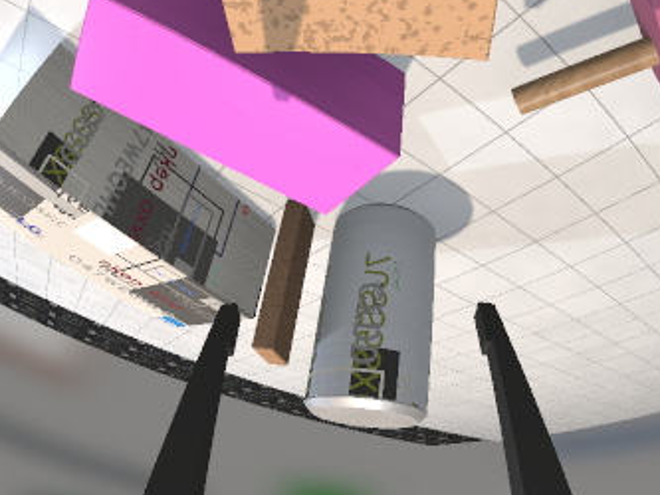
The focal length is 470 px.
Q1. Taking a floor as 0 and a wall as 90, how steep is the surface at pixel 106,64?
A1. 0°

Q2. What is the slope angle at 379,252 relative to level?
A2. 90°

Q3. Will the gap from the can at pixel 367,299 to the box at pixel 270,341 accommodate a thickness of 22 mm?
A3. no

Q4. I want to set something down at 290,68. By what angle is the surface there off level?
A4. 90°

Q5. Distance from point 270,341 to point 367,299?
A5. 55 mm

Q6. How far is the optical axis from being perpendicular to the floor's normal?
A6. 30°

